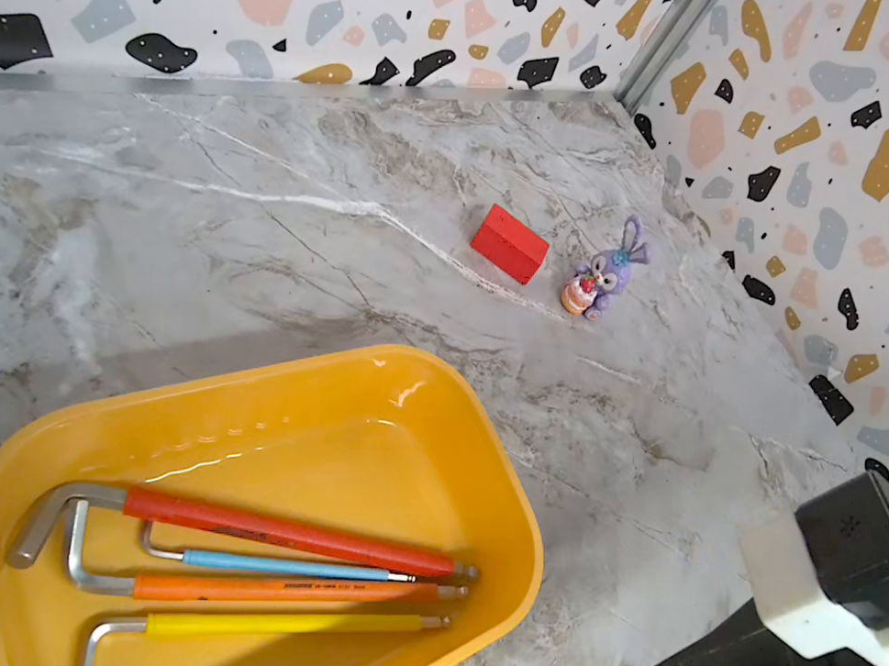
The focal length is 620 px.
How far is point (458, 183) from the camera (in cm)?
54.3
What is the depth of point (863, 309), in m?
0.678
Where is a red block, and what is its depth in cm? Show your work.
Location: (509, 245)
Edges: (483, 224), (540, 266)
Apparent size = sqrt((540 - 483)^2 + (266 - 224)^2) = 71 px
Real size: about 5.6 cm
Distance from the camera = focal length * real size / apparent size = 620 * 5.6 / 71 = 48.9 cm
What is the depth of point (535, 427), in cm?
46.1
